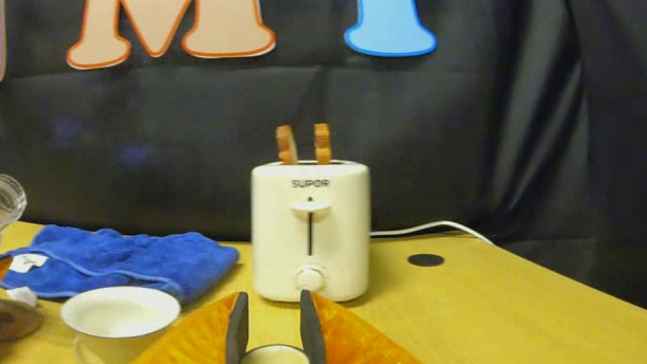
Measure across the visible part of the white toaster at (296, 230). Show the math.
Real size ≈ 12.7 cm
Edge pixels: (252, 230), (369, 230)
Size in the image = 369 - 252 = 117 px
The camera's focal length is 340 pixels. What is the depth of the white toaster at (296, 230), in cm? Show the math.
Distance = focal length · real size / size in the image = 340 · 12.7 / 117 = 36.9 cm
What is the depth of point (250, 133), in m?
0.572
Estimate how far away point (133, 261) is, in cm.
38.6
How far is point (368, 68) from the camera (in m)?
0.559
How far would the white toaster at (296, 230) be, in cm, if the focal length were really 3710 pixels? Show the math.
Distance = focal length · real size / size in the image = 3710 · 12.7 / 117 = 402.7 cm
